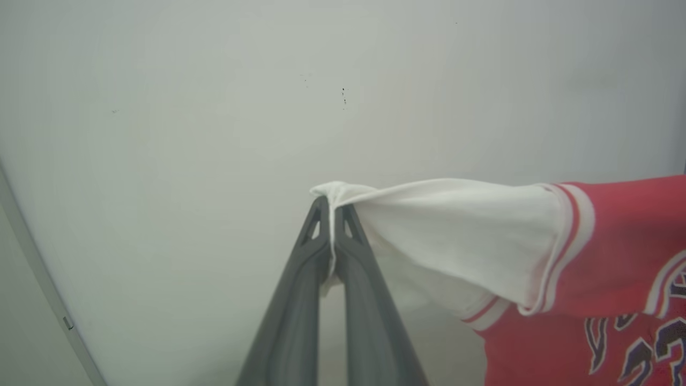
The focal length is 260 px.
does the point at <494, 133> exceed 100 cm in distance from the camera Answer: No.
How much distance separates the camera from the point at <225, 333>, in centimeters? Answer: Approximately 67.0 cm.
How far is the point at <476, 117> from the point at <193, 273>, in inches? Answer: Approximately 31.9 in.
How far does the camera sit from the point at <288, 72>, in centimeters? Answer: Approximately 59.6 cm.
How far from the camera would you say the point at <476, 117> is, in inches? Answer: Approximately 26.3 in.
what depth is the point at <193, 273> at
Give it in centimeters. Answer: Approximately 63.3 cm.
